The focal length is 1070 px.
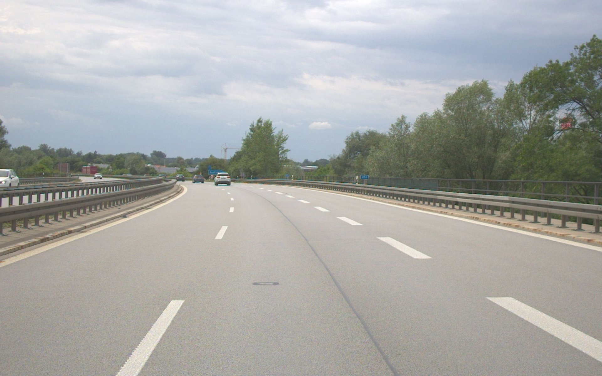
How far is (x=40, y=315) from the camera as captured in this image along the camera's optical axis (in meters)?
11.2

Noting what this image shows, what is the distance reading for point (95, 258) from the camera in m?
18.7

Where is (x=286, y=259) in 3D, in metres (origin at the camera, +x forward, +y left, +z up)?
(18.28, 0.21, -1.27)

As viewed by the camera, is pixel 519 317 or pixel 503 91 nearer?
pixel 519 317

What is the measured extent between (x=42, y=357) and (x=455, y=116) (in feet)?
229

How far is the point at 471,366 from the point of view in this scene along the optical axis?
26.8ft

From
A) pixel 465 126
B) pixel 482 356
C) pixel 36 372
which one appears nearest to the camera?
pixel 36 372

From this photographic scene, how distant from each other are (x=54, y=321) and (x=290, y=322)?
2.37 metres

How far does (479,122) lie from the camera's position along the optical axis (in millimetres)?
78466

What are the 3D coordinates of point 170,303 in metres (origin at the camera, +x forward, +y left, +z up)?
(12.17, 1.46, -1.35)

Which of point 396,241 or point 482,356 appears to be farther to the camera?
point 396,241

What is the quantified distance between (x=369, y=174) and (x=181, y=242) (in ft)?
167

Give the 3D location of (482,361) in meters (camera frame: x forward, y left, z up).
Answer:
(8.40, -1.43, -1.38)

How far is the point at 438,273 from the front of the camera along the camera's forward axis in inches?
610

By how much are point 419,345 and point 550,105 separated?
69.3 metres

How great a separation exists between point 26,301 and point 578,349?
21.1ft

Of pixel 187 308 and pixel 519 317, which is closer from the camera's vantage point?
pixel 519 317

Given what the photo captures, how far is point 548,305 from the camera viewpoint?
38.9 feet

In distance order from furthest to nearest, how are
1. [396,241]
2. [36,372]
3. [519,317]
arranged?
[396,241] → [519,317] → [36,372]

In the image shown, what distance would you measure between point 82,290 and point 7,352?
4620 mm

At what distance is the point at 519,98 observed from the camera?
76.1 metres

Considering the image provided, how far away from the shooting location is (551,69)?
69.0m

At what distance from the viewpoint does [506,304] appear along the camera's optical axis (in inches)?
472
